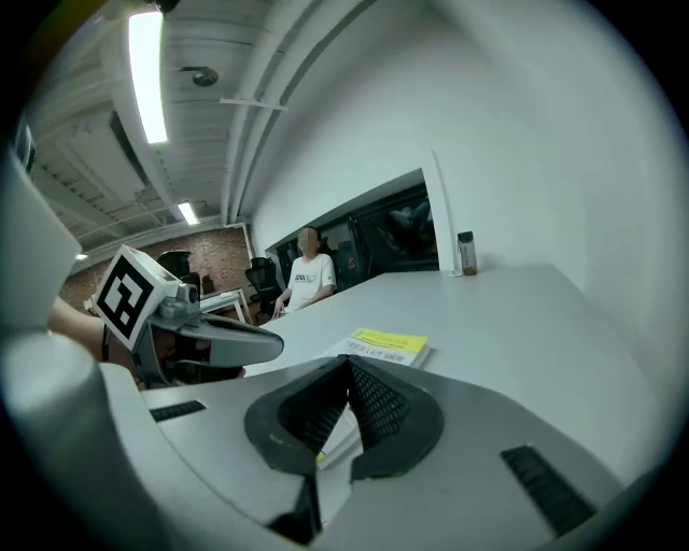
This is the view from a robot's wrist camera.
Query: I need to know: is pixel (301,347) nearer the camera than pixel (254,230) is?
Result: Yes
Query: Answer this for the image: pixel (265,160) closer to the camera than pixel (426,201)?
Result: No
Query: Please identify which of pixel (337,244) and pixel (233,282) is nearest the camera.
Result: Pixel (337,244)
